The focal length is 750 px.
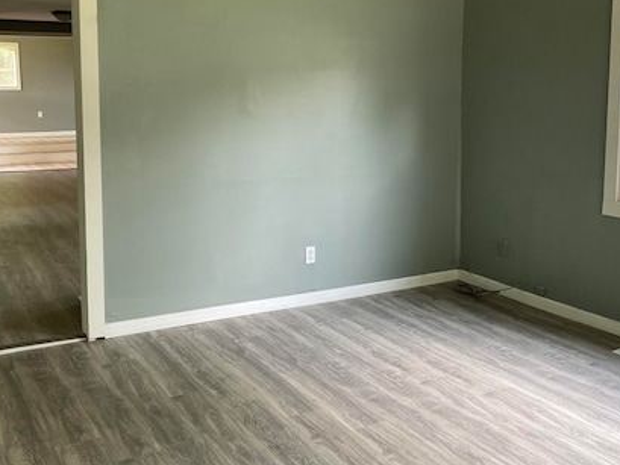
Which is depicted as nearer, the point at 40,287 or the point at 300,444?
the point at 300,444

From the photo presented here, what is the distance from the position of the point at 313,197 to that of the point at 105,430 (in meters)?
2.13

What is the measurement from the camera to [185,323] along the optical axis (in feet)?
14.9

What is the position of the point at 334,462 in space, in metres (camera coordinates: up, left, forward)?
(-0.89, -0.10, 2.95)

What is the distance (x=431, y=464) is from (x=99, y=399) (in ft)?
5.16

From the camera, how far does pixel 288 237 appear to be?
481 centimetres

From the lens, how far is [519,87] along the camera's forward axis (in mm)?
4823

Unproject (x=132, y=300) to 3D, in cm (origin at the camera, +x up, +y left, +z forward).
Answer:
(-39, 103, 438)

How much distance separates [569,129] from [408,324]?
155cm

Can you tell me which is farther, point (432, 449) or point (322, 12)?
point (322, 12)

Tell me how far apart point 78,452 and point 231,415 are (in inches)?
26.0

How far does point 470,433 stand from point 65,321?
2593 mm

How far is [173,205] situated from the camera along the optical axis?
4402 millimetres

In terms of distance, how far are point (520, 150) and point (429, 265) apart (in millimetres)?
1083

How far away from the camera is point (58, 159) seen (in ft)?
41.4

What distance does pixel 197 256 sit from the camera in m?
4.53

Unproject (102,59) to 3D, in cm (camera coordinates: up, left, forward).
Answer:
(94, 113, 404)

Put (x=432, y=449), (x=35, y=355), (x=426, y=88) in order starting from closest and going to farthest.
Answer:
(x=432, y=449)
(x=35, y=355)
(x=426, y=88)

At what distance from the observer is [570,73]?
445cm

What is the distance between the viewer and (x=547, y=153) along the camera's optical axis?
15.4ft

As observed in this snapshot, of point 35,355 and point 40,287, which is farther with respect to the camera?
point 40,287

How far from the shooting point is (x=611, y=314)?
4.39 meters

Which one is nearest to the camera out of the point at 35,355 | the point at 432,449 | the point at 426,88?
the point at 432,449
